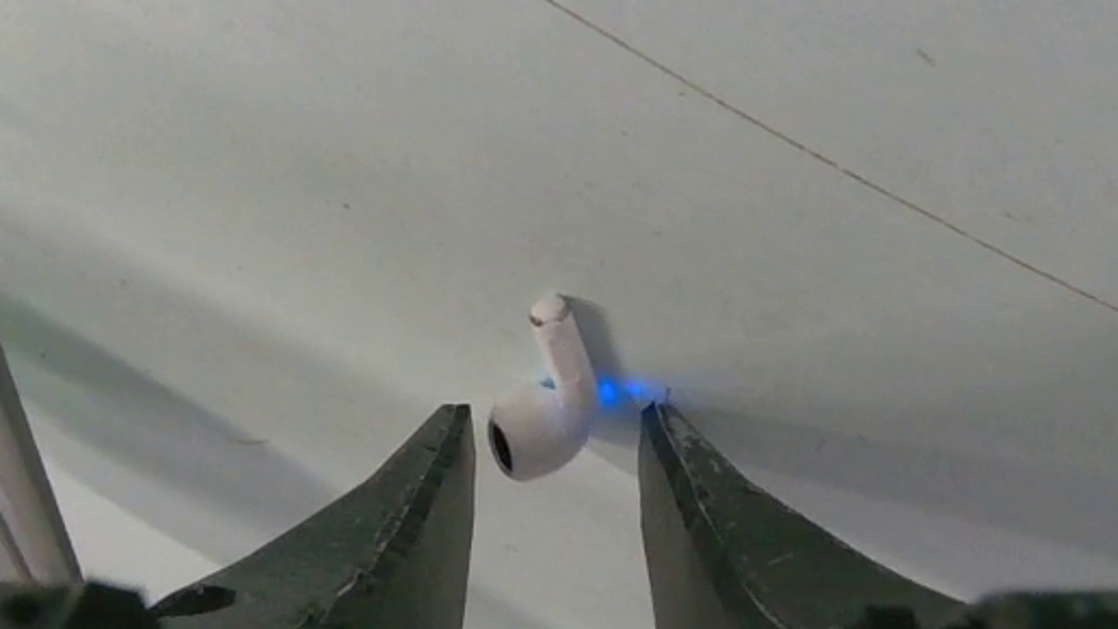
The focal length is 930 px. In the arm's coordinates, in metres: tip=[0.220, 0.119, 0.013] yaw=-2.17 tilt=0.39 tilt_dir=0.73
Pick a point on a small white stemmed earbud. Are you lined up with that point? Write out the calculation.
Small white stemmed earbud: at (543, 416)
Spot straight below the gripper: (558, 418)
Error right in the image ≈ -0.002 m
Error up in the image ≈ 0.001 m
Image right, in the arm's axes = (cos(yaw), sin(yaw)) = (cos(-2.17), sin(-2.17)) = (-0.564, -0.826)
Image up, in the arm's axes = (-sin(yaw), cos(yaw)) = (0.826, -0.564)
Move = error right × image right + error up × image up = -0.002 × (-0.564, -0.826) + 0.001 × (0.826, -0.564) = (0.002, 0.001) m
Goal = tip + move = (0.220, 0.119) + (0.002, 0.001) = (0.222, 0.120) m
Length of the move = √(0.002² + 0.001²) = 0.002 m
Lined up (within 0.02 m)? 0.002 < 0.02, so yes
